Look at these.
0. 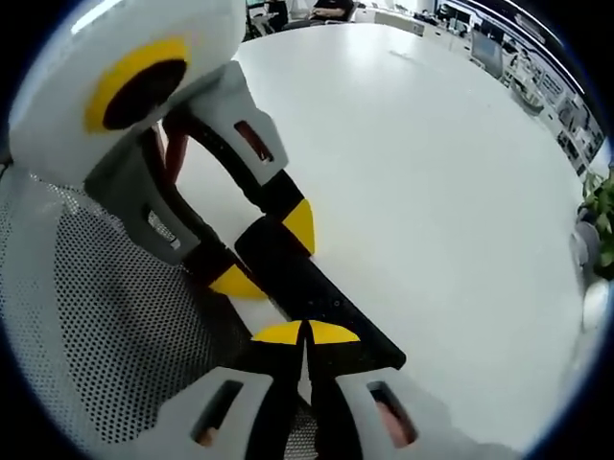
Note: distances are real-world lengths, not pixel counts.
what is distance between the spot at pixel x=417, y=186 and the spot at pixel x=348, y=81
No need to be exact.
23 cm
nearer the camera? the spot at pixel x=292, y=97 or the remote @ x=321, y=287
the remote @ x=321, y=287
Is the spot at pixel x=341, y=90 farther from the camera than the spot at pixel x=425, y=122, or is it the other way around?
the spot at pixel x=341, y=90
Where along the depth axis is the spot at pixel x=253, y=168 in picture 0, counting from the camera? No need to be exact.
10 cm
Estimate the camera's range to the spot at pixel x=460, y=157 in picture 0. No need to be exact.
19 cm
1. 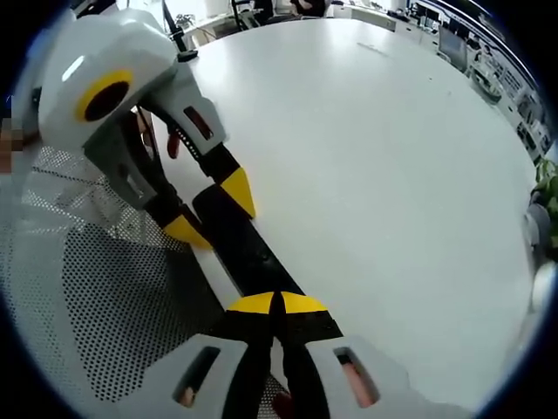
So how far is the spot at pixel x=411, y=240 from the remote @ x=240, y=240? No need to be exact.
16 cm
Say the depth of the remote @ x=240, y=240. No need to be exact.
15 cm
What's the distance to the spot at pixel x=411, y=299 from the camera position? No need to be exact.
12 cm
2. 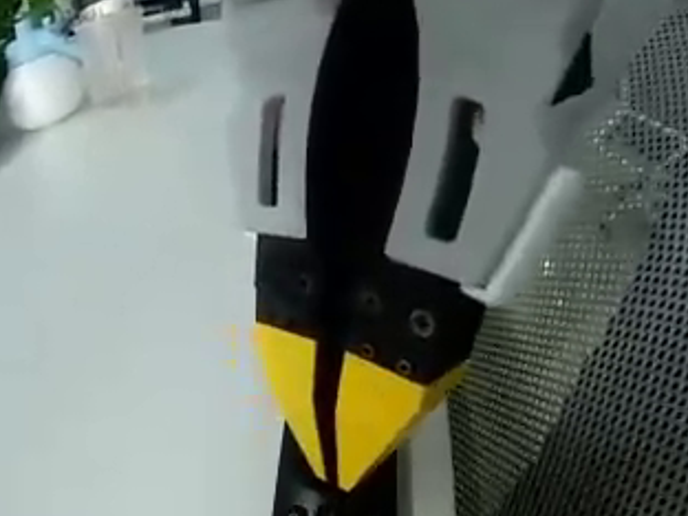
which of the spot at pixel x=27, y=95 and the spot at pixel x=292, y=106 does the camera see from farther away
the spot at pixel x=27, y=95
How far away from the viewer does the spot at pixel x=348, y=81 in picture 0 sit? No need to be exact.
27 cm
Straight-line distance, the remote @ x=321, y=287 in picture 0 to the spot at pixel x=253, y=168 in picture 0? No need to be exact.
10 cm
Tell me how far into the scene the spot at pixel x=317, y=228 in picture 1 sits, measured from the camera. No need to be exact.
16 cm
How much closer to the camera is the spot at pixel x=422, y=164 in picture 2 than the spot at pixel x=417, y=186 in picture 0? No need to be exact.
9 cm
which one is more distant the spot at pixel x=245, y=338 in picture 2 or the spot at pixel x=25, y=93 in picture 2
the spot at pixel x=25, y=93 in picture 2
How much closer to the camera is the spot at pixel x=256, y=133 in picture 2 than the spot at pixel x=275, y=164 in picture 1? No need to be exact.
8 cm
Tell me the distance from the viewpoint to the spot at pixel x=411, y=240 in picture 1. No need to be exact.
14 cm
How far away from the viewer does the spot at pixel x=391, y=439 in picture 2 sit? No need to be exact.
11 cm
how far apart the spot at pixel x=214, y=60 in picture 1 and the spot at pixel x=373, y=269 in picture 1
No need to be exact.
56 cm
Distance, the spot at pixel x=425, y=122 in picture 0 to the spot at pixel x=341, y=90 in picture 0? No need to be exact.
14 cm
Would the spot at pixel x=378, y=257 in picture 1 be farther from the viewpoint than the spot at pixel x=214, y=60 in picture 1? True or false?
false
